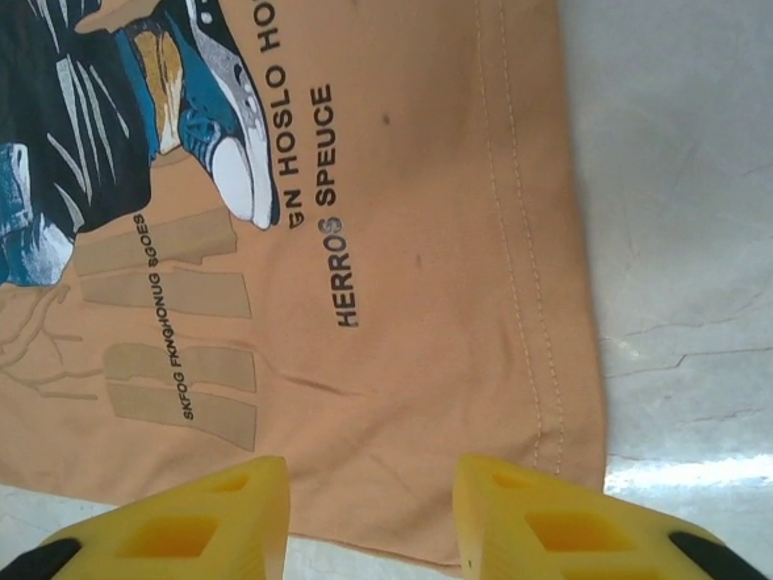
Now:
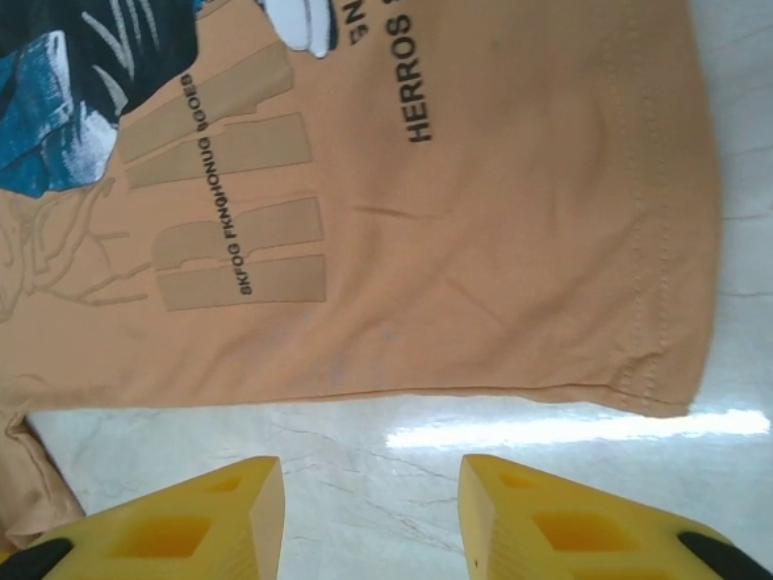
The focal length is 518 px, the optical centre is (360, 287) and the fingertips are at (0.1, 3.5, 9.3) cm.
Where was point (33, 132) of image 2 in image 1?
out of view
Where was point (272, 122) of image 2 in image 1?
[217, 277]
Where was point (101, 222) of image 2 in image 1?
[56, 323]
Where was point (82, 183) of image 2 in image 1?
[38, 283]
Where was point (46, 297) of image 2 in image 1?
[0, 377]
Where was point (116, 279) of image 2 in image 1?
[68, 376]
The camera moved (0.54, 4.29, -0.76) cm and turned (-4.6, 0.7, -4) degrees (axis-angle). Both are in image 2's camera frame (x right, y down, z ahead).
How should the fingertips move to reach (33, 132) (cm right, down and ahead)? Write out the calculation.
In image 1: out of view, so can't triangulate
Depth by eye ≈ 25.0 cm
Right of the camera ≈ -16.0 cm
Down from the camera ≈ -7.6 cm
From the fingertips = (right, down, depth) − fingertips = (-16.0, -7.6, 25.0) − (0.1, 3.5, 9.3) = (-16.1, -11.1, 15.7) cm
Would the fingertips close on that exact spot? no
